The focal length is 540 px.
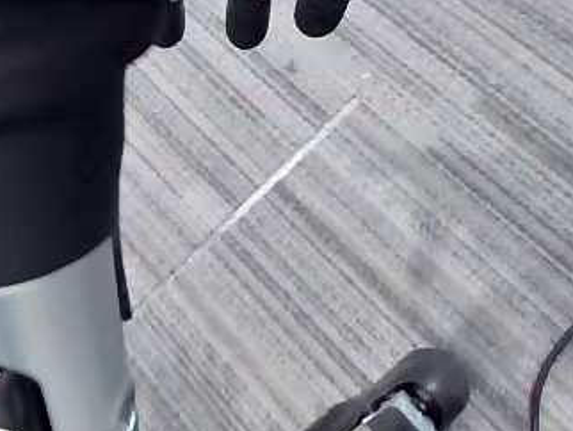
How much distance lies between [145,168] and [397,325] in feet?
0.918

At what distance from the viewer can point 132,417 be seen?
75mm

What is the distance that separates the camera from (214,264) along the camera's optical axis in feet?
1.725

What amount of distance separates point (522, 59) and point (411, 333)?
268mm

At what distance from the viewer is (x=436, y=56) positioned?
54.8 centimetres

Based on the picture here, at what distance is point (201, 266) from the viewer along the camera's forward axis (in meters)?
0.526

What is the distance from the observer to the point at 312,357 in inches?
20.06

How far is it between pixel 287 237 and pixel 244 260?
0.046 m

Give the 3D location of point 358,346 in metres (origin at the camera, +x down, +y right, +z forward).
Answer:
(0.114, 0.059, 0.510)

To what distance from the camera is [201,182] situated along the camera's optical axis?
54.0cm

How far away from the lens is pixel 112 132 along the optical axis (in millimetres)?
57

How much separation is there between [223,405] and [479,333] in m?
0.228

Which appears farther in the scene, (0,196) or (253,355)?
(253,355)

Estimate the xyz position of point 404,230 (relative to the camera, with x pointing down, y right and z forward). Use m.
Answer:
(0.012, 0.102, 0.524)

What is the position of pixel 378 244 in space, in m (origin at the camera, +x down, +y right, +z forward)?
(0.026, 0.079, 0.523)

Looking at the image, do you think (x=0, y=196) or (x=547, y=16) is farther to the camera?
(x=547, y=16)

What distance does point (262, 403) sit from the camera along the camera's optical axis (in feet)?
1.657

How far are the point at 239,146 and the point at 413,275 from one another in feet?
0.649

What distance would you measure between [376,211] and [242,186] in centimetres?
12.5

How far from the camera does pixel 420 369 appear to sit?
0.479 metres
